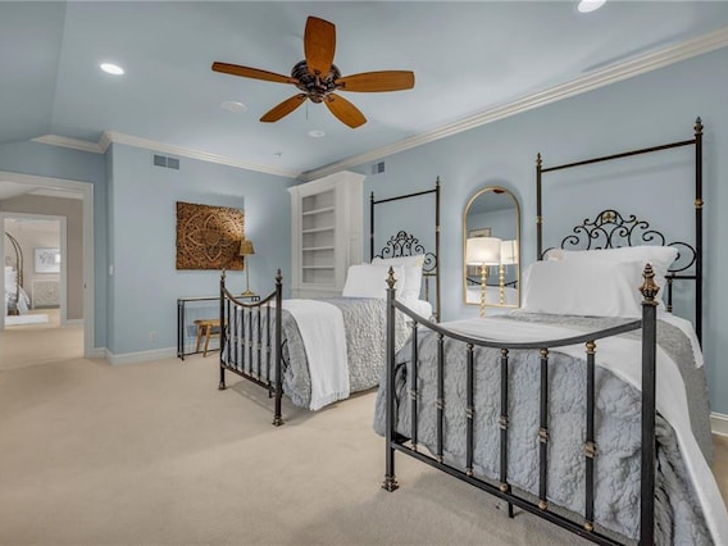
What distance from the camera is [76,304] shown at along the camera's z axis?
750 cm

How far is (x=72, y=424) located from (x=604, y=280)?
374 cm

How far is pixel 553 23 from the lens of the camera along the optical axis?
95.8 inches

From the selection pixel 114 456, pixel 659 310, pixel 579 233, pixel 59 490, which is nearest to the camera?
pixel 59 490

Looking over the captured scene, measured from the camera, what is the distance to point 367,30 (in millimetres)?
2476

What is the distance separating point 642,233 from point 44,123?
556cm

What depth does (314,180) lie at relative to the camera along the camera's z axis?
19.3 ft

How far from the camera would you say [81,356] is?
4.74m

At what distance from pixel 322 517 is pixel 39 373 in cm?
396

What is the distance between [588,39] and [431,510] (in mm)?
3074

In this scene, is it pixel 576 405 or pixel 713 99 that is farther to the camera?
pixel 713 99

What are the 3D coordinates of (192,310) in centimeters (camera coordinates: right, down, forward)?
(-226, 50, 502)

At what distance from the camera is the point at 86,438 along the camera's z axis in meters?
2.48

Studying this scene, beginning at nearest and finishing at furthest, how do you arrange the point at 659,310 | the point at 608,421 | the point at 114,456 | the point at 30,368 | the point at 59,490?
the point at 608,421
the point at 59,490
the point at 114,456
the point at 659,310
the point at 30,368

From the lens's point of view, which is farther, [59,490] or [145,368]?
[145,368]

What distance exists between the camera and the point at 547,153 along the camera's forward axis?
11.1 ft

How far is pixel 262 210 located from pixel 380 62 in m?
3.38

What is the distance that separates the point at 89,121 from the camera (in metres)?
3.92

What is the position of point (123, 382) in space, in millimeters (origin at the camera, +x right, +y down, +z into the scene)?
(-2347, 1069, 3705)

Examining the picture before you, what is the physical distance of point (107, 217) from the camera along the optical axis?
4.69 metres

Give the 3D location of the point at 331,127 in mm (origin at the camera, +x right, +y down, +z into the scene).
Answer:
(-362, -1611, 4199)

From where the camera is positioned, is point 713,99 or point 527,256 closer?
point 713,99

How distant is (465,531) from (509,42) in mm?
2925
